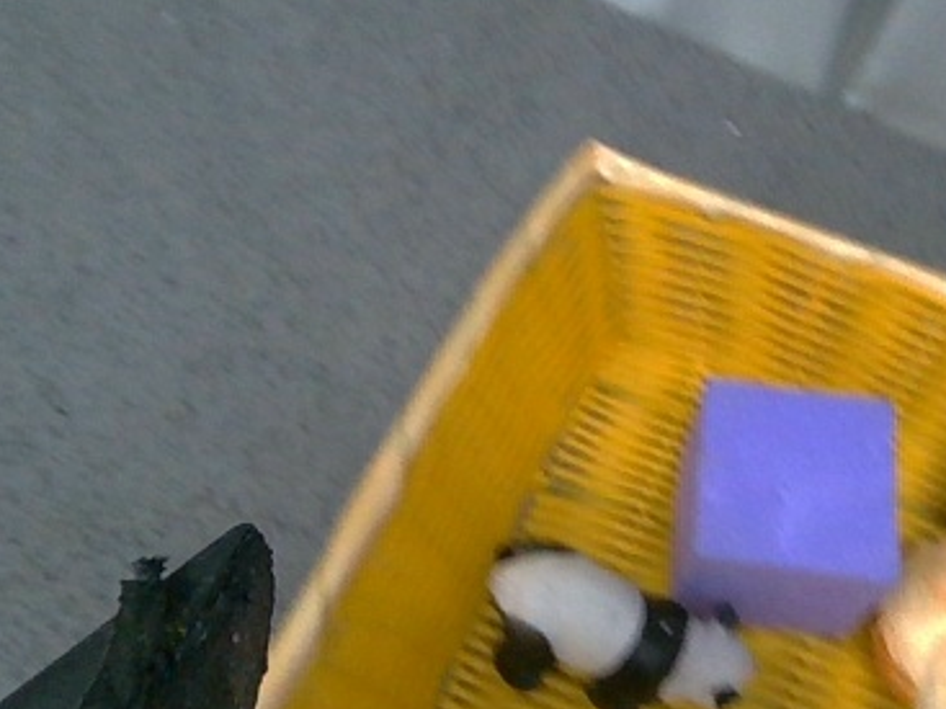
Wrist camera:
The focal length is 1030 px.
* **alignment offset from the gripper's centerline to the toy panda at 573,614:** 0.017 meters to the left / 0.135 meters down
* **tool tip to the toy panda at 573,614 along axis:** 0.139 meters
